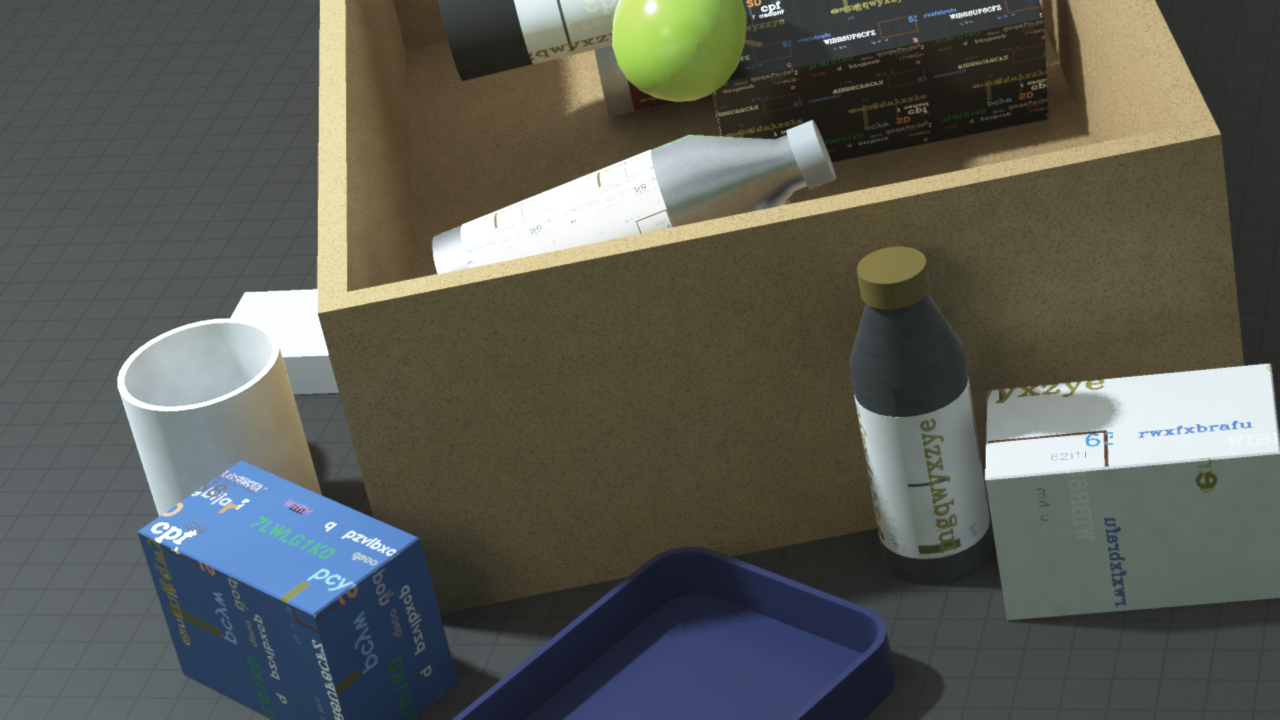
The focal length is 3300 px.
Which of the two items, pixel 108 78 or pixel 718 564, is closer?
pixel 718 564

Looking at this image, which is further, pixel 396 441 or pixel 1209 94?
pixel 1209 94

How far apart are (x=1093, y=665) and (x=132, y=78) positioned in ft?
2.918

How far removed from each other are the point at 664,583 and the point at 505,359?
12.8 cm

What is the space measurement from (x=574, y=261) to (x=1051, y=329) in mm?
217

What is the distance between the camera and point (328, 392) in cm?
170.8

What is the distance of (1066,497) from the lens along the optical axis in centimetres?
140.6

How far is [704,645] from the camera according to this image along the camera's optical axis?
1466 mm

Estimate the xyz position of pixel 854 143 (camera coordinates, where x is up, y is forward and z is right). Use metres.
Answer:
(0.118, 1.800, 0.117)

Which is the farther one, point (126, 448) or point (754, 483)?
point (126, 448)

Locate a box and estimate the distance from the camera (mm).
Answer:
[298,602], 1411 mm

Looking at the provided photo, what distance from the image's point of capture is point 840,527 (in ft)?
4.988

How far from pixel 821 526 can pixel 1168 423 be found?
0.603 ft

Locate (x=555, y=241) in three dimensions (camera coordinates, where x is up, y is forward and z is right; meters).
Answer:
(0.056, 1.545, -0.040)

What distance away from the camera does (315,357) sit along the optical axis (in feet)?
5.566

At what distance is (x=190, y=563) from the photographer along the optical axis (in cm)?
145.9

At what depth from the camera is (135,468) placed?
5.518 feet

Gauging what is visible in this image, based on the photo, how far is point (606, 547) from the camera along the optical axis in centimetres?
151.6
